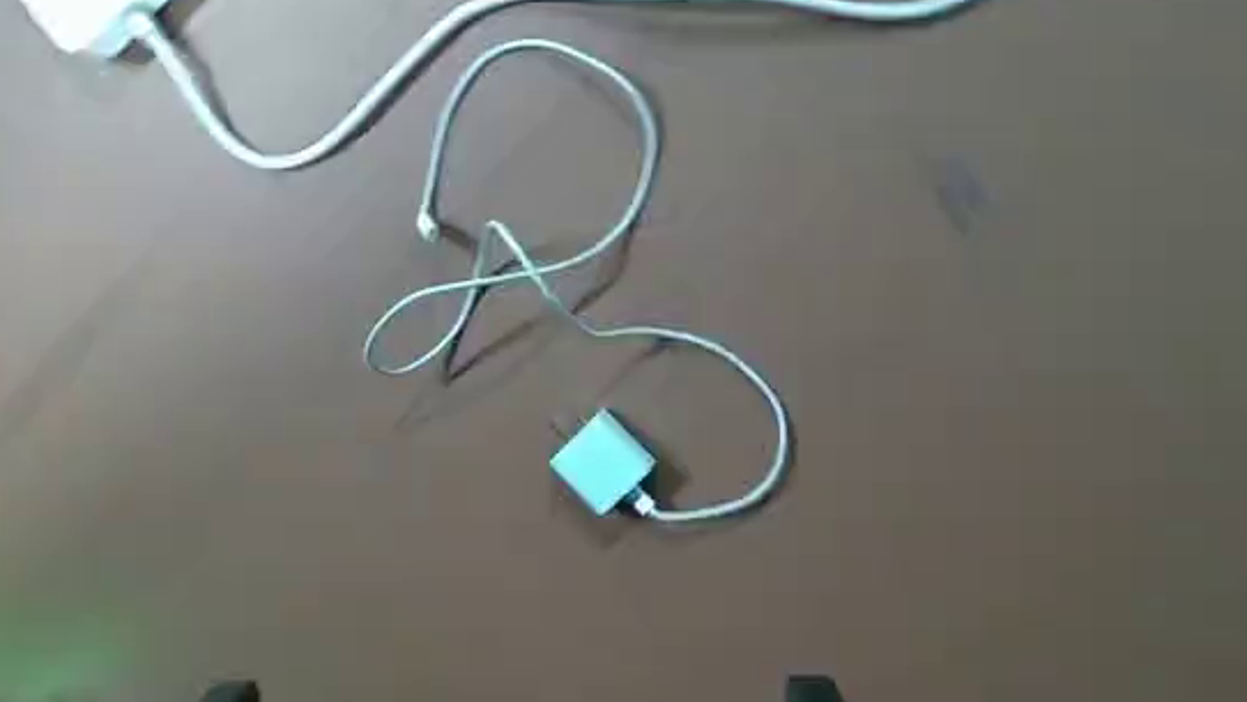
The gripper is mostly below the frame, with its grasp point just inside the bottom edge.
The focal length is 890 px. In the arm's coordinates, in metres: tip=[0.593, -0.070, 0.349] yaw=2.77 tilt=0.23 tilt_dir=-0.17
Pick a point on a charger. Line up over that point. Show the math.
Charger: pixel (601, 466)
Where the gripper would land: (711, 373)
Gap right in the image ≈ -0.057 m
Gap up in the image ≈ -0.049 m
Image right, in the arm's axes = (cos(yaw), sin(yaw)) = (cos(2.77), sin(2.77)) = (-0.932, 0.363)
Image up, in the arm's axes = (-sin(yaw), cos(yaw)) = (-0.363, -0.932)
Move = gap right × image right + gap up × image up = -0.057 × (-0.932, 0.363) + (-0.049) × (-0.363, -0.932) = (0.071, 0.025) m
Goal = tip + move = (0.593, -0.070) + (0.071, 0.025) = (0.664, -0.045) m
Distance to move = √(0.071² + 0.025²) = 0.075 m
Lined up to begin with (within 0.02 m)? 0.075 ≥ 0.02, so no
